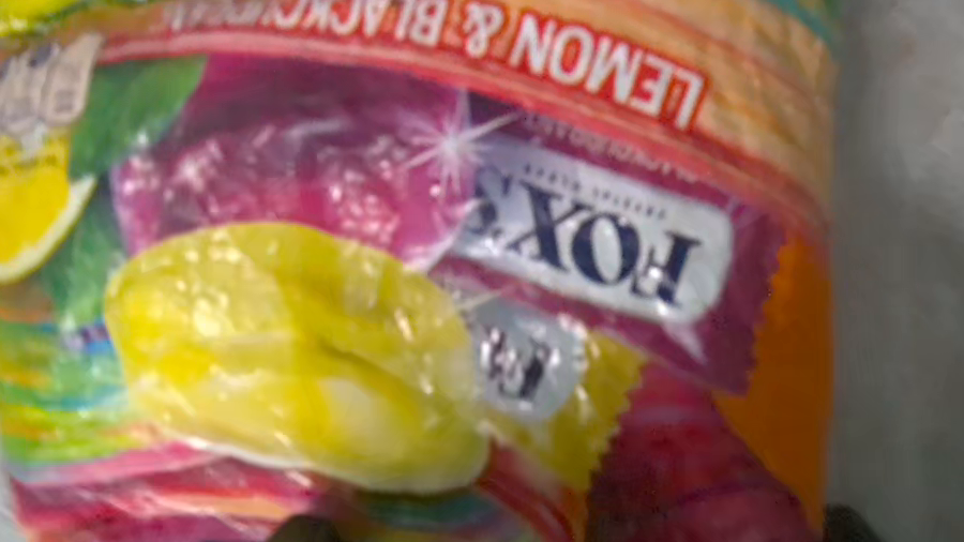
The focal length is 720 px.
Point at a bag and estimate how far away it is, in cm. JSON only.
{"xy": [393, 199], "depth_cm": 7.8}
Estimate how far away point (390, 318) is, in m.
0.078
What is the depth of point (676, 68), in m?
0.083
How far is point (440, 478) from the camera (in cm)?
7.8
